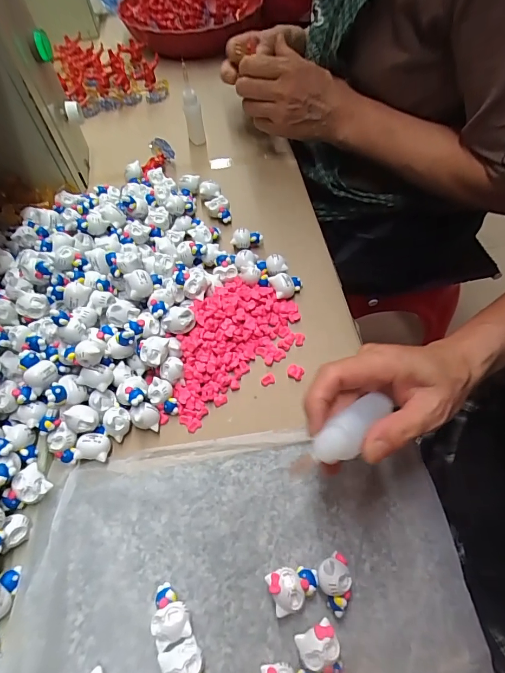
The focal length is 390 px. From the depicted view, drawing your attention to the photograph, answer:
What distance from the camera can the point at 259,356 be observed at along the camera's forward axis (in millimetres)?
365

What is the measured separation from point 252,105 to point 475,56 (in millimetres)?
226

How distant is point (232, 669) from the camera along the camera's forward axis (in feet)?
0.833

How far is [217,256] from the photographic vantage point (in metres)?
0.401

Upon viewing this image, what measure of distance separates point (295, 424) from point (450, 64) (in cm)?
36.8

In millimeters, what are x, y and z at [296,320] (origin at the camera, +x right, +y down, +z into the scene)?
(43, -16, 379)

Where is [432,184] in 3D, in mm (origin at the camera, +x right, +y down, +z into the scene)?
(212, -179, 459)

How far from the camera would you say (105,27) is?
712 millimetres

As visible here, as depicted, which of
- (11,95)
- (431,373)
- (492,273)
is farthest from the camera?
(492,273)

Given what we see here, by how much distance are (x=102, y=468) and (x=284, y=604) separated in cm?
17.1

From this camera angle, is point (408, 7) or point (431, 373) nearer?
point (431, 373)

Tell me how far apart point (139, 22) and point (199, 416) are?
2.281 feet

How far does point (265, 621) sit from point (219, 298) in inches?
10.05

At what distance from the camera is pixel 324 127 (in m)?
0.458

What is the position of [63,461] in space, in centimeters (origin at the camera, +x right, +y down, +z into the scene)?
(-15.5, 10.2, 31.9)

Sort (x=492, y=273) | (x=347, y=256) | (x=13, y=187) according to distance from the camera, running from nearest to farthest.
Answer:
(x=13, y=187), (x=347, y=256), (x=492, y=273)

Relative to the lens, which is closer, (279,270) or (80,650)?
(80,650)

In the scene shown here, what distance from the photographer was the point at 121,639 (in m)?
0.264

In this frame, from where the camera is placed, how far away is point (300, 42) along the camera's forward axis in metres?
0.509

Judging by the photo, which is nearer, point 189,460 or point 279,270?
point 189,460

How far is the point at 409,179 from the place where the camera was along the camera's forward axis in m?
0.468

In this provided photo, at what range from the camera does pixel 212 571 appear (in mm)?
282

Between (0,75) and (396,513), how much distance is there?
51.5cm
